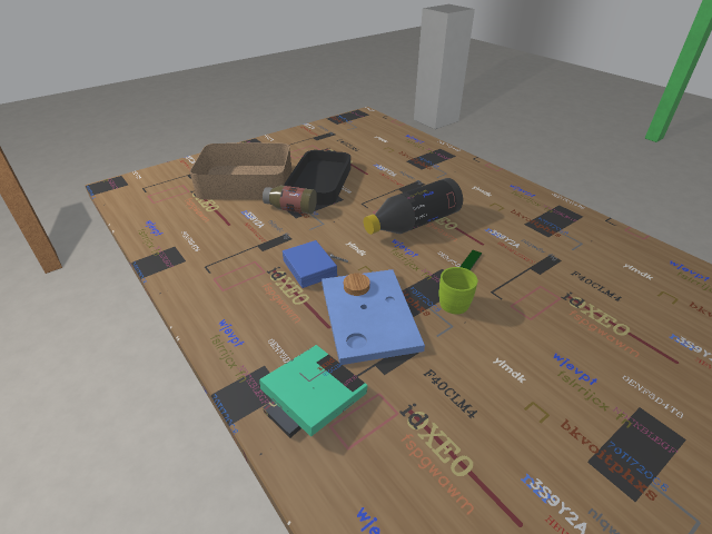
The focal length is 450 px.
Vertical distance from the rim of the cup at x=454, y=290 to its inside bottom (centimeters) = 4.4
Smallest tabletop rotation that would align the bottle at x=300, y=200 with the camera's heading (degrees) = 75
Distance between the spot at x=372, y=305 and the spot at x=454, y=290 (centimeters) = 11.2
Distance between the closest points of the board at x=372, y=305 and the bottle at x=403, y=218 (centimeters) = 8.0
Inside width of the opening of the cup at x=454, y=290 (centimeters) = 4.4
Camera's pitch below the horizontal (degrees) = 39
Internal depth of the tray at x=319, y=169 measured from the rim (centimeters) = 2.2
